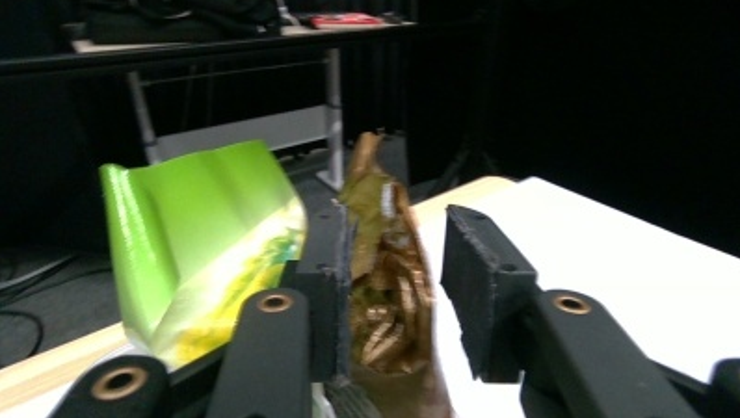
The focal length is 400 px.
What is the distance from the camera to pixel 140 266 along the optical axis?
0.234 ft

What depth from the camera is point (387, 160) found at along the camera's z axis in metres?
2.172

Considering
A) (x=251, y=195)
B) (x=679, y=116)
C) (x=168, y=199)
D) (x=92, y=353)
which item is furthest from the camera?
(x=679, y=116)

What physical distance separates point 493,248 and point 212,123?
68.88 inches

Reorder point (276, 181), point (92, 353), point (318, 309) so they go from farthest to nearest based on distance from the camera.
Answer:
1. point (92, 353)
2. point (276, 181)
3. point (318, 309)

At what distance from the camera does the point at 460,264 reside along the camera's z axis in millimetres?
93

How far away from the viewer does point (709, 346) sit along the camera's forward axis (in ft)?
0.991

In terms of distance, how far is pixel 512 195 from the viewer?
494 millimetres

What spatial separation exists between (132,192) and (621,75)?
1382mm

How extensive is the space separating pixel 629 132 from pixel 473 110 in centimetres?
50.9

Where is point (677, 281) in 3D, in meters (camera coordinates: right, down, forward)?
(0.274, 0.065, 0.361)

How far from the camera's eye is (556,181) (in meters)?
1.437

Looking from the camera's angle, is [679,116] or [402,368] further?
[679,116]

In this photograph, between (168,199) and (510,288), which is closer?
(510,288)

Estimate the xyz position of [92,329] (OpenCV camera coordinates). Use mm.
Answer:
(-823, 358, 1159)

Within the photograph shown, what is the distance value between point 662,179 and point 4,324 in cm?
196.0

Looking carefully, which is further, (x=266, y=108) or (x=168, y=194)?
(x=266, y=108)

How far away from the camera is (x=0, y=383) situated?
27.5cm

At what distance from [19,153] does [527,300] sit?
1429 mm

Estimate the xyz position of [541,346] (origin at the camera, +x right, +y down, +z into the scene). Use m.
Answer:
(0.028, 0.022, 0.065)

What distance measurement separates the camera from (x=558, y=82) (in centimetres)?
132.7

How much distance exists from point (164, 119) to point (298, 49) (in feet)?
2.686

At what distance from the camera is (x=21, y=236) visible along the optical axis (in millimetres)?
1274
